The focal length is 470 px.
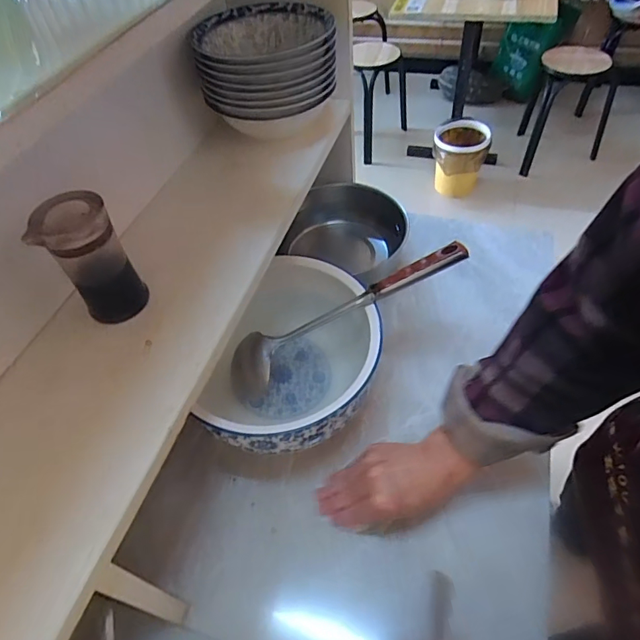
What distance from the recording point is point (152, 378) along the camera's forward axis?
422mm

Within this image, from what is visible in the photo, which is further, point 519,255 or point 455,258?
point 519,255

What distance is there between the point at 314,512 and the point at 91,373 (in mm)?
289

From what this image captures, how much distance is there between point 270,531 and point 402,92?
2.512 metres

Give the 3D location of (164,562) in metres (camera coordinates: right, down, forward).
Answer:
(-0.171, 0.267, 0.515)

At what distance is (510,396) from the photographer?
0.442 metres

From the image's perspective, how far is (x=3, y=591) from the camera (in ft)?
1.041

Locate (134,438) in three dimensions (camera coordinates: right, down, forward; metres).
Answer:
(-0.152, 0.097, 0.383)

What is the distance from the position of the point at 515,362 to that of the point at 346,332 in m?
0.245

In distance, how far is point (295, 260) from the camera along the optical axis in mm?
631

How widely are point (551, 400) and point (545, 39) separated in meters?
2.564

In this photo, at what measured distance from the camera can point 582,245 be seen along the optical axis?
391 millimetres

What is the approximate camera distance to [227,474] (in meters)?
0.579

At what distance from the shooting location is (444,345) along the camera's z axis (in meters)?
0.658

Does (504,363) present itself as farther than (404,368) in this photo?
No

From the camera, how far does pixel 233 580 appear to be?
1.649 feet

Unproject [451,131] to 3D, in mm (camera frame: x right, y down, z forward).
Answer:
(578, -824, 2047)

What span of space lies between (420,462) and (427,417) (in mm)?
130

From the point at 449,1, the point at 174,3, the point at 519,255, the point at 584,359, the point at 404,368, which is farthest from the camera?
the point at 449,1

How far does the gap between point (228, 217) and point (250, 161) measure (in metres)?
0.098

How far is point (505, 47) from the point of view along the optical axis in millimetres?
2362

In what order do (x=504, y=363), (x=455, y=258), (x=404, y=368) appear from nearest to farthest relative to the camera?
1. (x=504, y=363)
2. (x=455, y=258)
3. (x=404, y=368)

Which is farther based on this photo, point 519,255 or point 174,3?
point 519,255
